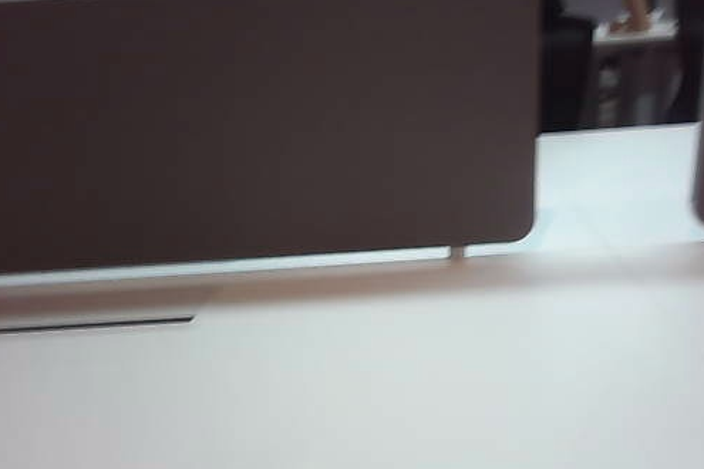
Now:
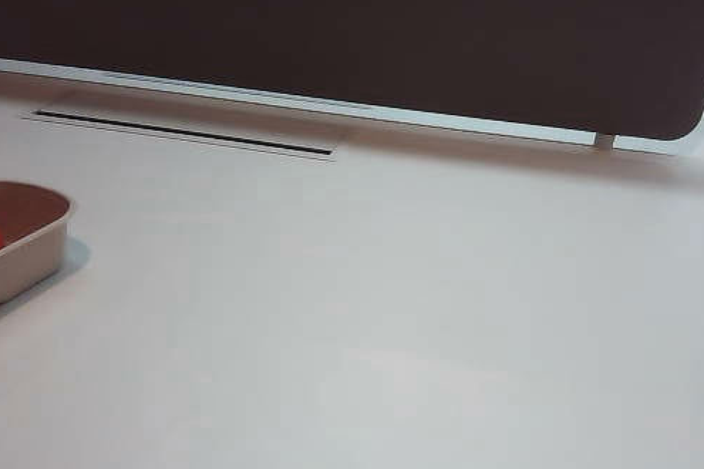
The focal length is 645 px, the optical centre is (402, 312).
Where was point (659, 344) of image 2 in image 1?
[529, 457]
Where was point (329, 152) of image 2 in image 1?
[190, 318]
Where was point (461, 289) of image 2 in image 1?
[334, 442]
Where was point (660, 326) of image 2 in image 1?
[528, 437]
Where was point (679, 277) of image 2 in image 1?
[540, 380]
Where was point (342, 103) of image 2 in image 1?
[207, 262]
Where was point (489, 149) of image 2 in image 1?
[352, 281]
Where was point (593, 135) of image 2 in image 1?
[446, 249]
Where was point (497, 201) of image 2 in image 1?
[363, 335]
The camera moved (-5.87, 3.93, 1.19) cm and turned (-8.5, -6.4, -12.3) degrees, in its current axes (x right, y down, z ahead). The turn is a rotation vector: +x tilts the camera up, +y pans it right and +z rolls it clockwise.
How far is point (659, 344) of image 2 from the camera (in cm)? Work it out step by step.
Same point in image 1: (529, 457)
Lens distortion: small
Corrected for the turn = (529, 457) rotated by (8.5, 6.4, 12.3) degrees = (577, 393)
Disparity in x = 577 - 659 = -82 px
Pixels from centre = 577 - 402 = 175 px
Depth = (focal length * move right - pixels from centre * move ahead) / disparity = (645 * (-5.87) - 175 * 1.19) / (-82) = (-3786.15 - 208.25) / (-82) = -3994.4 / (-82) = 48.7 cm
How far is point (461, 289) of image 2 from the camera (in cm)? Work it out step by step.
Same point in image 1: (334, 442)
Lens distortion: small
Corrected for the turn = (334, 442) rotated by (8.5, 6.4, 12.3) degrees = (391, 335)
Disparity in x = 391 - 461 = -70 px
Pixels from centre = 391 - 402 = -11 px
Depth = (focal length * move right - pixels from centre * move ahead) / disparity = (645 * (-5.87) - (-11) * 1.19) / (-70) = (-3786.15 - (-13.09)) / (-70) = -3773.06 / (-70) = 53.9 cm
